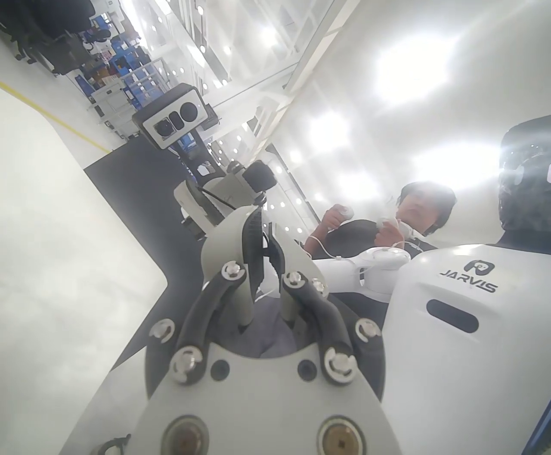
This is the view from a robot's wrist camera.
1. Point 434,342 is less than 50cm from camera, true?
Yes.
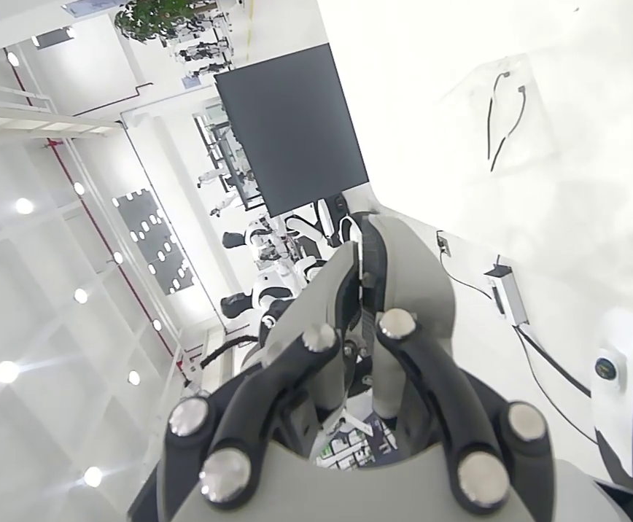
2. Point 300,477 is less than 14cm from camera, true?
Yes.
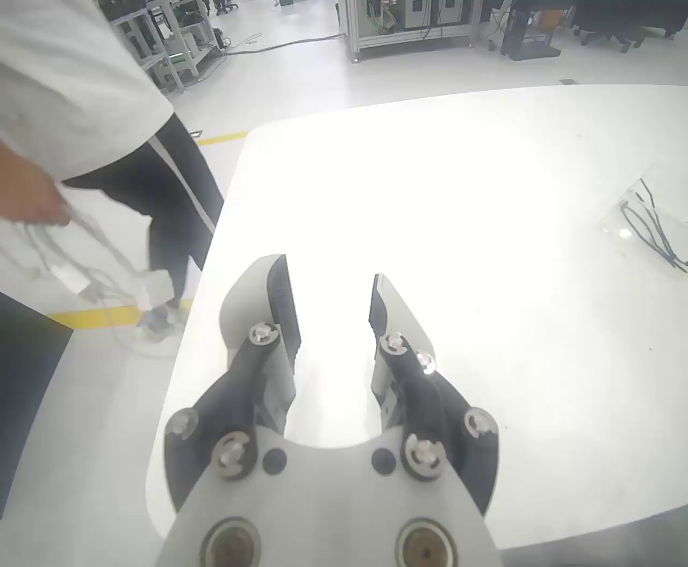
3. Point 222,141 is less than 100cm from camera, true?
No.
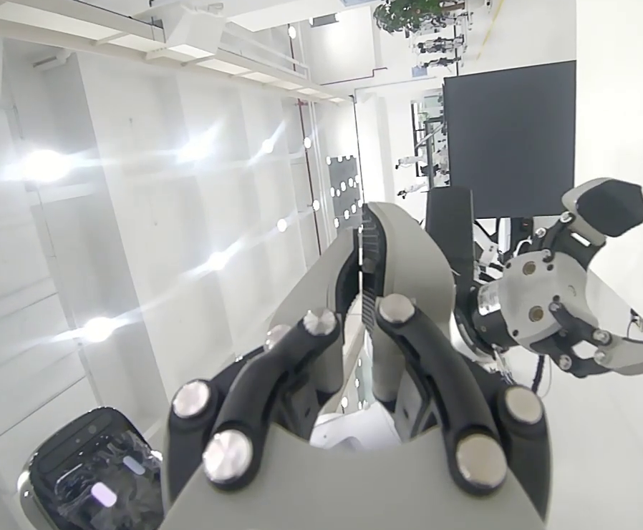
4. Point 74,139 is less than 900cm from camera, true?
Yes.
